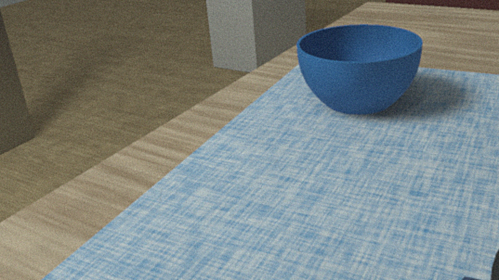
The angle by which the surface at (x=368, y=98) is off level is 63 degrees.
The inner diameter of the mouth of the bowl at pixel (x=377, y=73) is 8.6cm.
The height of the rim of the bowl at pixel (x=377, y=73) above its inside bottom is 4.5cm.
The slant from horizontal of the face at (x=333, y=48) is 77 degrees.
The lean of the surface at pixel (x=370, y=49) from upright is 16 degrees.
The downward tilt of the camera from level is 27 degrees.
